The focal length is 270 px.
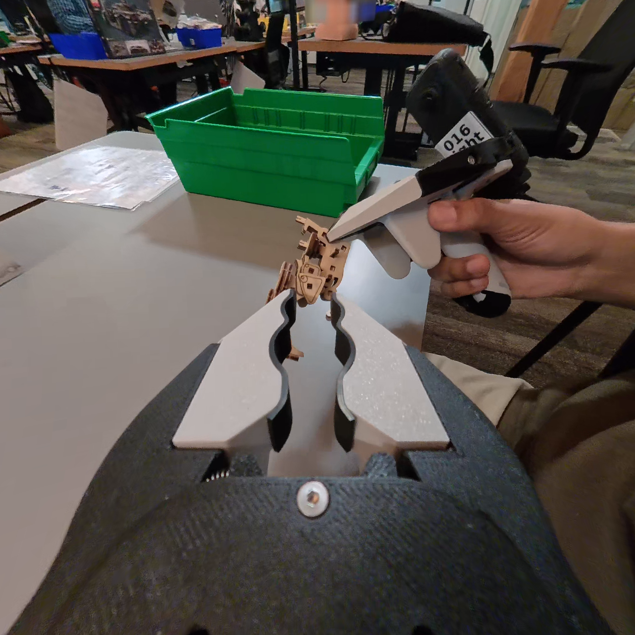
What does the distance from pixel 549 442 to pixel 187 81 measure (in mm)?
5484

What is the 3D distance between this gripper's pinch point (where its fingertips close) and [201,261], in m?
0.221

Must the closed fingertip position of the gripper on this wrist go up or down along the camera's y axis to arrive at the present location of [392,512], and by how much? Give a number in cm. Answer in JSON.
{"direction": "down", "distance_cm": 5.0}

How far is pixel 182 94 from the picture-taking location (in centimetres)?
312.4

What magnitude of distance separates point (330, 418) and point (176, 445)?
0.147 meters

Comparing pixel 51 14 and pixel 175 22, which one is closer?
pixel 51 14

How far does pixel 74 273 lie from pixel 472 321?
131.4 cm

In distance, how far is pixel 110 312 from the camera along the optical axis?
0.264 m

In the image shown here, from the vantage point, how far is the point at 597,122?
117.7 cm

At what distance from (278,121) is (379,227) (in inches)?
16.30

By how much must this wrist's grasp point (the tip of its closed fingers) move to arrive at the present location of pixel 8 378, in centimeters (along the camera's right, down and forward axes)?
(-25.2, 6.4, 6.4)

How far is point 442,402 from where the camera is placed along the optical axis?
2.89 inches

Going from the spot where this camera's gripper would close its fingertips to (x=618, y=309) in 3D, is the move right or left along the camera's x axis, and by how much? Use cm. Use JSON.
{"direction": "right", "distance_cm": 140.1}

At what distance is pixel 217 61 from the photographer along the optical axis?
7.329 ft

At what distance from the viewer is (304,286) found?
15.5cm

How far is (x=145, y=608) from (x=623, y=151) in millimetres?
4162

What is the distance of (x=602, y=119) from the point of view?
3.799 feet

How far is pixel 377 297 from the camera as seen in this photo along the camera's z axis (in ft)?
0.910

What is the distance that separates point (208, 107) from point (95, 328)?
0.412 metres

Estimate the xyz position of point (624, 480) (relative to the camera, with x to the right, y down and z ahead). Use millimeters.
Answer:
(167, 88, 145)

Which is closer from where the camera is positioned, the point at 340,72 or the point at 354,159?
the point at 354,159

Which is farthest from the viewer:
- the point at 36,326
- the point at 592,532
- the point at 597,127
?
the point at 597,127

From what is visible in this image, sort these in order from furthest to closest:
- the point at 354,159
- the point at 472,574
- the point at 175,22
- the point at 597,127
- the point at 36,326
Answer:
the point at 175,22 > the point at 597,127 > the point at 354,159 > the point at 36,326 > the point at 472,574

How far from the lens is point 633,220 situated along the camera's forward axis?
1.714 metres

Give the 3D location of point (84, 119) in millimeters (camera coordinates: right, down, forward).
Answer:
(-1679, -1422, 1918)

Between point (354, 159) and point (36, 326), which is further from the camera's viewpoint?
point (354, 159)

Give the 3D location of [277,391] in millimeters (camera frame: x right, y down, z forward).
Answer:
(-12, 21, 76)
